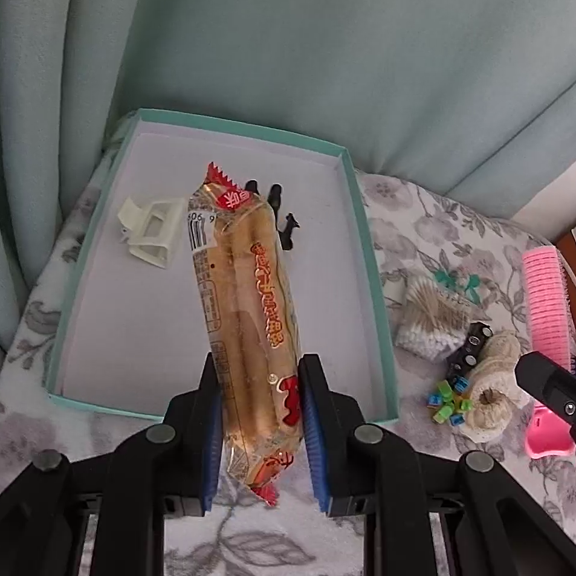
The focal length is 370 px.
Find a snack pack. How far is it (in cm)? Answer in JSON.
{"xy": [235, 243], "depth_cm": 11.0}
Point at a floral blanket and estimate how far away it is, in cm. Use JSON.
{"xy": [252, 570], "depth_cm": 17.8}
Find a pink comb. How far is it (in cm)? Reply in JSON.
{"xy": [547, 436], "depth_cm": 12.3}
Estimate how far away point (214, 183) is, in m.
0.11
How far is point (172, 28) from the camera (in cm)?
28.9
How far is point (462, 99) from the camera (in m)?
0.32
